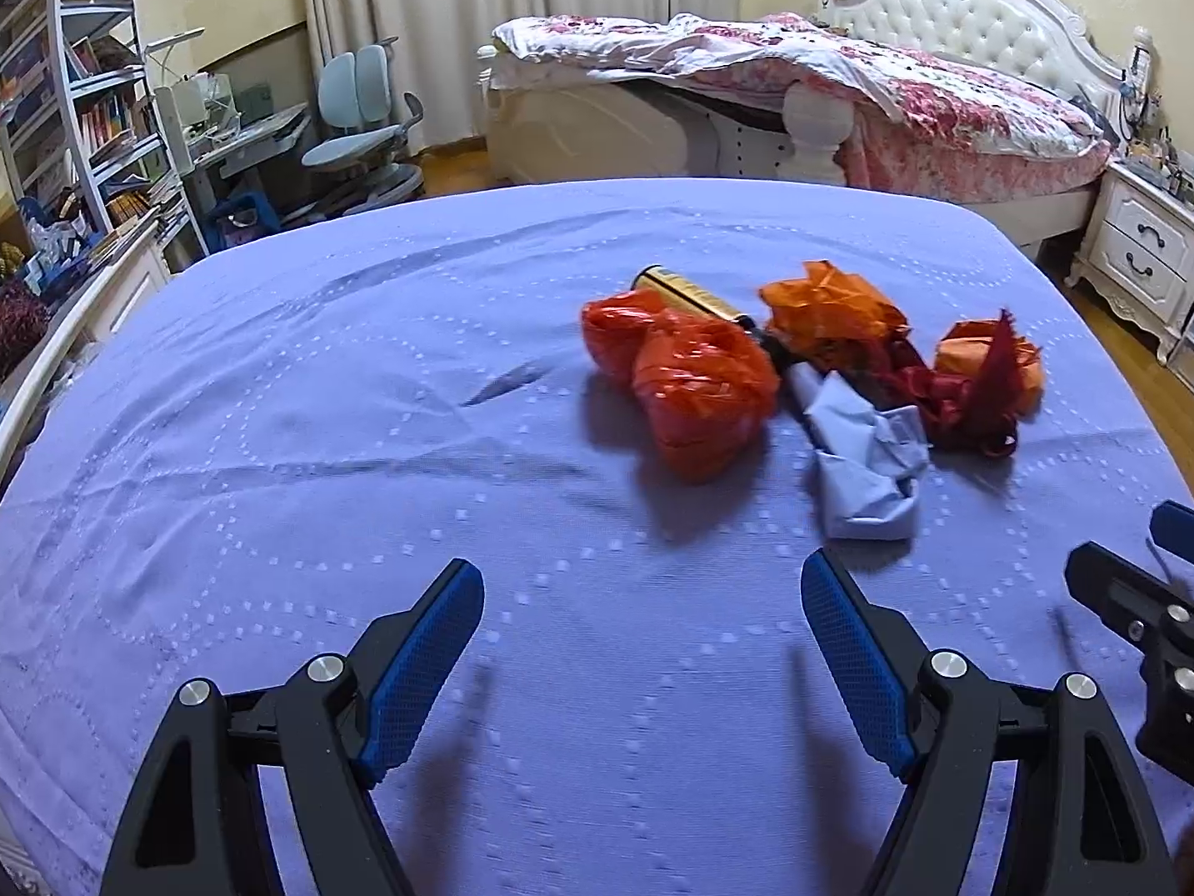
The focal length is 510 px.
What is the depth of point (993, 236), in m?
0.285
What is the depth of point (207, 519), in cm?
15.0
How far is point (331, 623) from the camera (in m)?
0.126
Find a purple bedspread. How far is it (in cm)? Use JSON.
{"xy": [334, 410], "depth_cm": 19.0}
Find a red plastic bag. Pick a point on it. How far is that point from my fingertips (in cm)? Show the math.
Where the fingertips would meet: at (636, 564), depth ≈ 13.1 cm
Red plastic bag: at (705, 384), depth ≈ 13.5 cm
Ahead = object depth − fingertip depth = 13.5 − 13.1 = 0.4 cm
Right of the fingertips ≈ 1.8 cm
Down from the fingertips ≈ -4.7 cm
Straight-line distance = √(ahead² + right² + down²) = √(0.4² + 1.8² + (-4.7)²) = 5.0 cm
